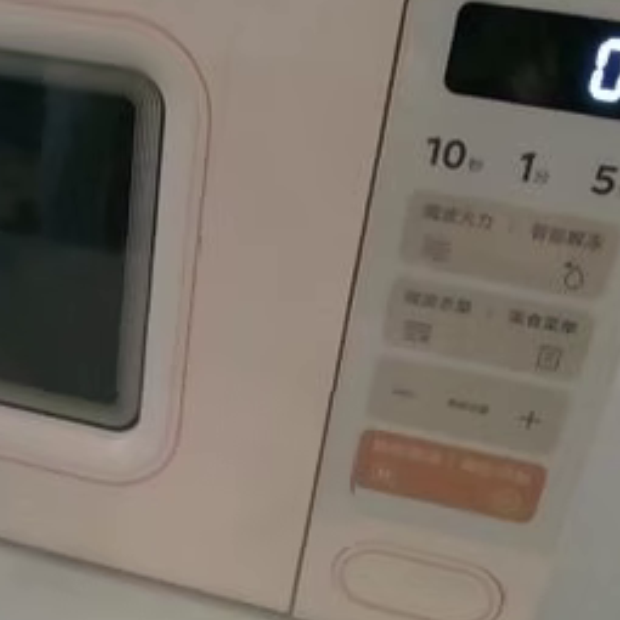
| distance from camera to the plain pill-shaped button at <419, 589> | 33 cm |
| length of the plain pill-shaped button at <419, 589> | 6 cm |
